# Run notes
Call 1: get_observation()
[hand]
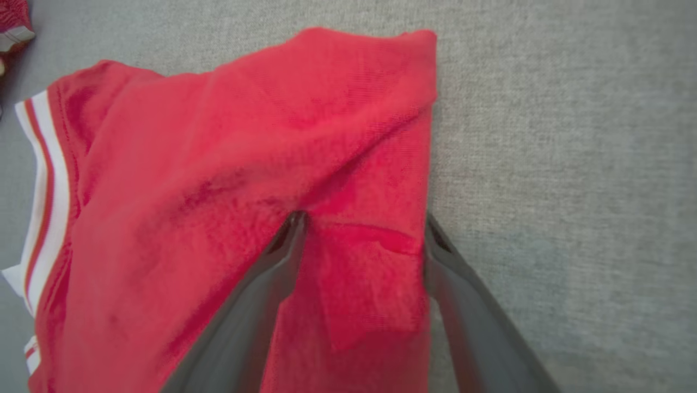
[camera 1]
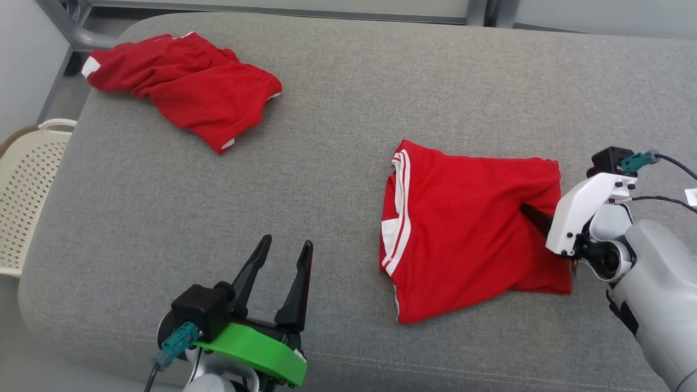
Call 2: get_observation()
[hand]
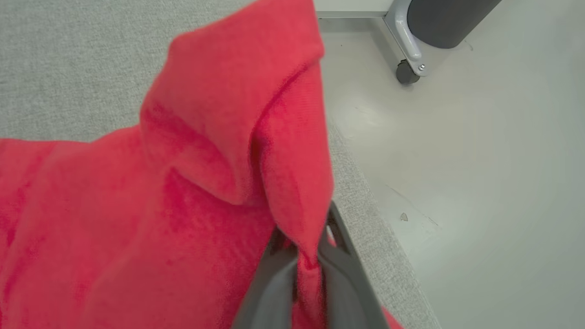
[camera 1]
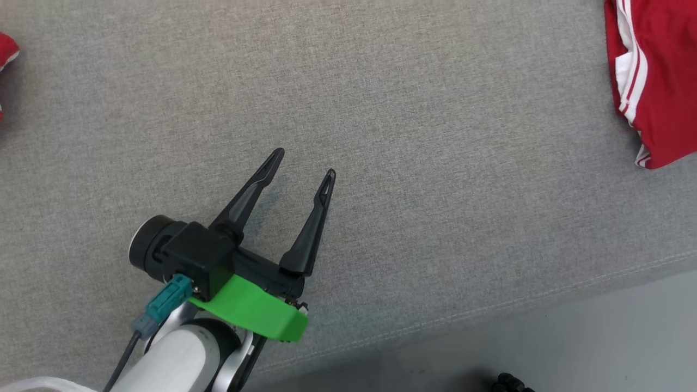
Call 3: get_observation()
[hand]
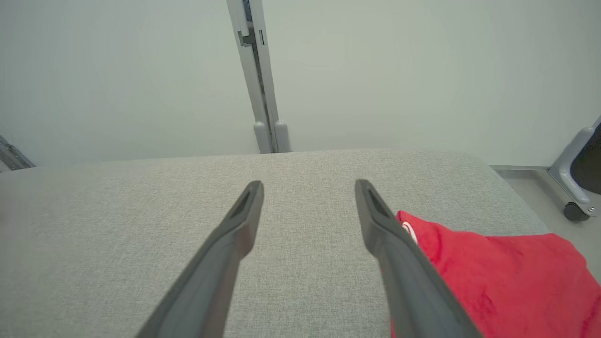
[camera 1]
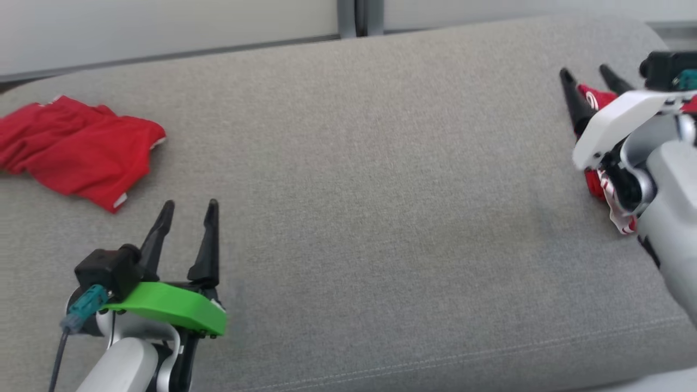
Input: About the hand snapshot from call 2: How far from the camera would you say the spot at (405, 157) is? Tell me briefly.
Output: Looks like 60.5 cm.
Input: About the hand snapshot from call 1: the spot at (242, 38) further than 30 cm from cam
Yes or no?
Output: no
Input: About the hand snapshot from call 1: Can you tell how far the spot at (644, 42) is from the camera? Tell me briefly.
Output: Maybe 8.2 cm.
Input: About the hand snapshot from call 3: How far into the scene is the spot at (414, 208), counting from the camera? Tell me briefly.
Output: I'd estimate 31.6 cm.
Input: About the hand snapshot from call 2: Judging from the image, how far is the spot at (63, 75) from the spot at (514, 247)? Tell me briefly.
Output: I get 68.7 cm.
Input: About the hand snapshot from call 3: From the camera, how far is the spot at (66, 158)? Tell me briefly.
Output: Depth: 87.3 cm.
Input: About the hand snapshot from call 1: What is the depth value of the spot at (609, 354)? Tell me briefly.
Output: It's about 7.8 cm away.
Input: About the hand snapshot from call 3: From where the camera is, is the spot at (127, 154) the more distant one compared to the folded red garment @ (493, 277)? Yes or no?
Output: yes
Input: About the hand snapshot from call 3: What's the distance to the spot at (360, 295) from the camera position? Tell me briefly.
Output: 23.4 cm from the camera.
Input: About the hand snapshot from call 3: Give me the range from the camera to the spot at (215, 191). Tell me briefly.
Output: Depth: 35.8 cm.
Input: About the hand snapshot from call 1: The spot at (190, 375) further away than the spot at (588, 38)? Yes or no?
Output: no
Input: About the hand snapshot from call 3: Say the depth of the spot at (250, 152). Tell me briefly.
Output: Maybe 84.6 cm.
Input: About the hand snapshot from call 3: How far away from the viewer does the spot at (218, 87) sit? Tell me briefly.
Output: Roughly 68.7 cm.
